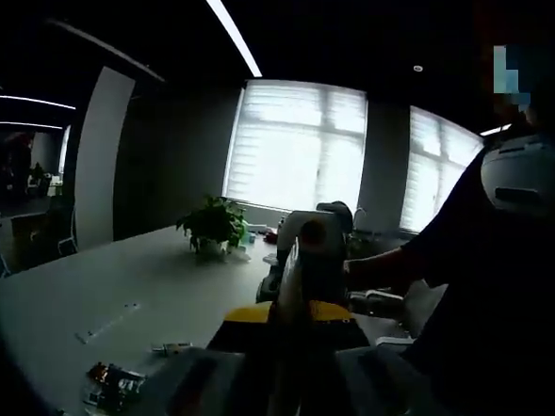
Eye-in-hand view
the silhouetted plant at (211, 225) ↔ the surface at (133, 237) distance	0.620 m
the silhouetted plant at (211, 225) z distance from camera	1.046 m
far object the surface at (133, 237) vs the surface at (187, 300)	the surface at (133, 237)
sensor-to-surface at (130, 158) distance	2.794 m
the surface at (141, 239) depth estimate	1.091 m
depth reading for the surface at (160, 294)	0.622 m
the surface at (193, 184) distance to camera	2.670 m
